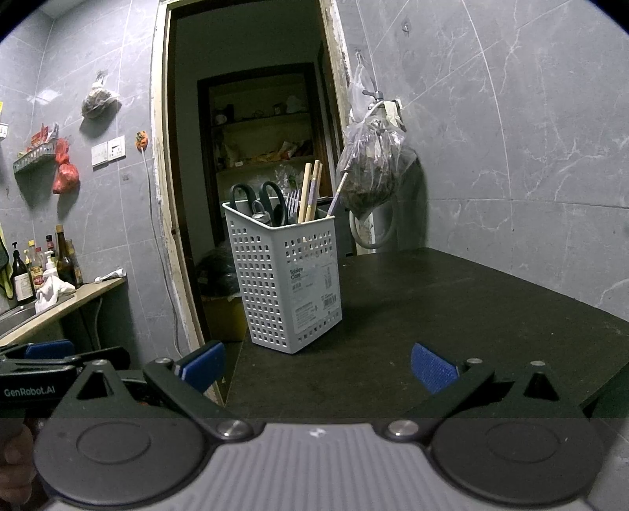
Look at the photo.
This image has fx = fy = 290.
* **the point at [259, 276] depth from viewpoint:** 0.324m
* **depth reading for the grey perforated holder at [289, 283]:** 0.318m
* **the point at [282, 184] depth estimate:** 2.260m
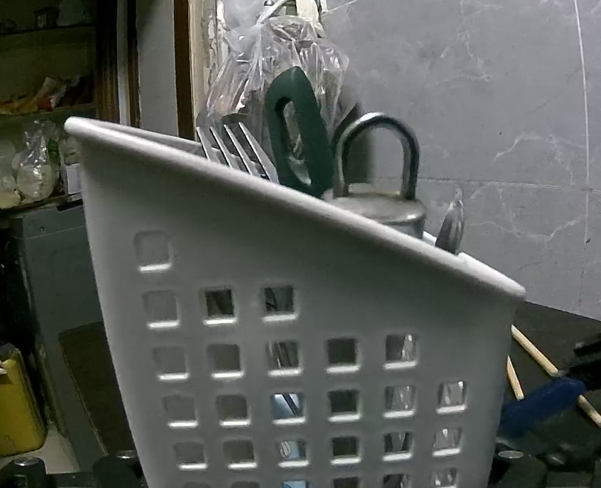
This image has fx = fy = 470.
* **the grey marbled wall at [533, 79] depth from viewpoint:** 0.480m
* **depth reading for the point at [460, 84]:** 0.570m
* **the point at [586, 398] depth estimate:** 0.285m
